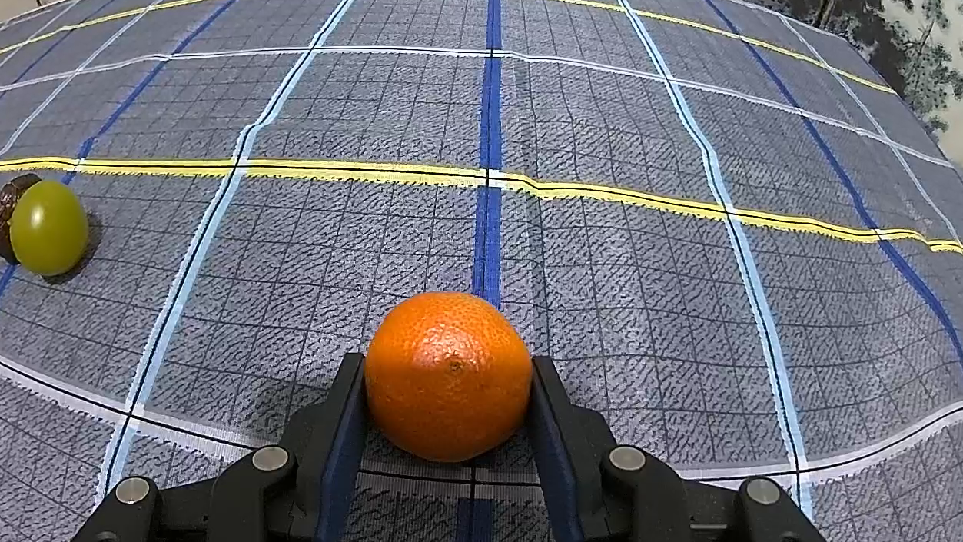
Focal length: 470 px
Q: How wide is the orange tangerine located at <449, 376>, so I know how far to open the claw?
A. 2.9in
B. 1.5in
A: B
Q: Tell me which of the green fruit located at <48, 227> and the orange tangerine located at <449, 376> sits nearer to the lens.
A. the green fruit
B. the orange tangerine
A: B
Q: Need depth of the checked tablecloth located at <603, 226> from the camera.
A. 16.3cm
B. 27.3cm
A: A
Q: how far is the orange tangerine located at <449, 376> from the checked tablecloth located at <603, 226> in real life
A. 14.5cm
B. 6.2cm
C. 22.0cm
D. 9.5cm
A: D
